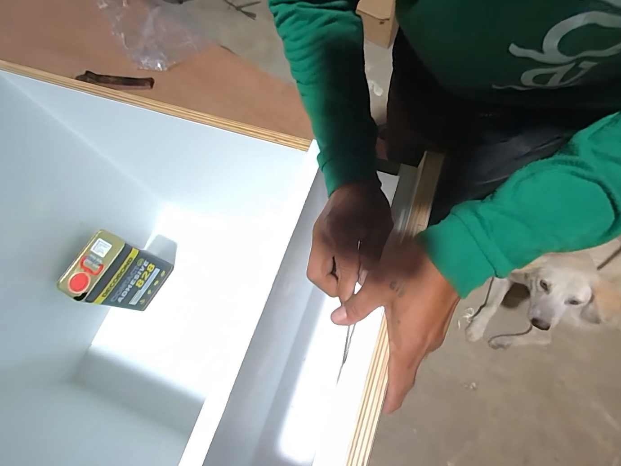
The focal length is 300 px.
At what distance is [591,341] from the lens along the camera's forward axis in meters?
0.964

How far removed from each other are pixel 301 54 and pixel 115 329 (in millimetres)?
1010

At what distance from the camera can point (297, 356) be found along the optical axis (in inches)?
30.55

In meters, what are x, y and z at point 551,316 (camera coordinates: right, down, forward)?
(0.540, 0.188, 0.663)

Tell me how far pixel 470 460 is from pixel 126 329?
3.743 feet

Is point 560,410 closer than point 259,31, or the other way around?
point 560,410

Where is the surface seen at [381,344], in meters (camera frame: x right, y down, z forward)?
(0.069, 0.108, 0.284)

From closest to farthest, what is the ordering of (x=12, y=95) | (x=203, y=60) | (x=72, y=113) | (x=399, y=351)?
1. (x=399, y=351)
2. (x=12, y=95)
3. (x=72, y=113)
4. (x=203, y=60)

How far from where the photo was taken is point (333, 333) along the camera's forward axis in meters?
0.794

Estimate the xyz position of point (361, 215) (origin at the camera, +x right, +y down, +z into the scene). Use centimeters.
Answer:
(5.4, -1.9, 31.5)

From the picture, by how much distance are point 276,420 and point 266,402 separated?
0.150 feet

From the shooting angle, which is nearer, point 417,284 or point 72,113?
point 417,284

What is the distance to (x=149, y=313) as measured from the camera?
1.033m

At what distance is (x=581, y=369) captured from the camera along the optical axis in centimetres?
94.5

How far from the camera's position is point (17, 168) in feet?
2.019

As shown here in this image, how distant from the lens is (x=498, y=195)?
238 mm

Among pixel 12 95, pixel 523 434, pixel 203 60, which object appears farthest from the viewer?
pixel 203 60

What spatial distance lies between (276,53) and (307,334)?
1.404 metres

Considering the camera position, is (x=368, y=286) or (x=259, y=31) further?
(x=259, y=31)

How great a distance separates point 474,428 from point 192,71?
5.809 ft

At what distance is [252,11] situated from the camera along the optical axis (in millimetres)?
1672

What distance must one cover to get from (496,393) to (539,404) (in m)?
0.143

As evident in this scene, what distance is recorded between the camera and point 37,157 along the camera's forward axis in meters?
0.661
